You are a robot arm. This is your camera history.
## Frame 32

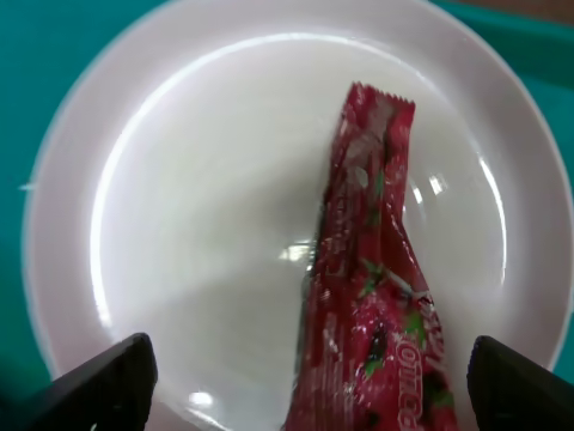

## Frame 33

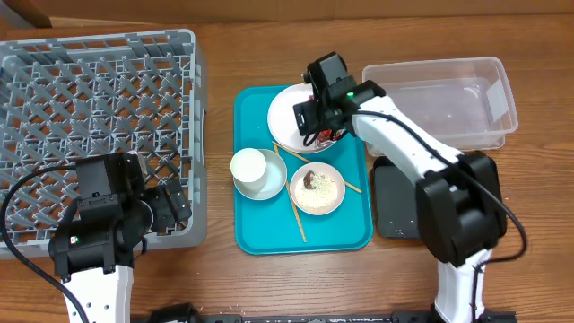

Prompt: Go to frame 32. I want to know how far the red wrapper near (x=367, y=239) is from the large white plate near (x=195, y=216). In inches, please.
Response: 2.8 inches.

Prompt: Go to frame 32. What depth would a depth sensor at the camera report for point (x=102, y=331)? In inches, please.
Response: 6.0 inches.

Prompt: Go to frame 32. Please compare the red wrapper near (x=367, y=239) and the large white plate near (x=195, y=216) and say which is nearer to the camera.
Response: The red wrapper.

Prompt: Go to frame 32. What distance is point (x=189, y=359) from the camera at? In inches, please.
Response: 6.1 inches.

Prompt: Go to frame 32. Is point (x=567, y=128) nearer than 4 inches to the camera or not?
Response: No.

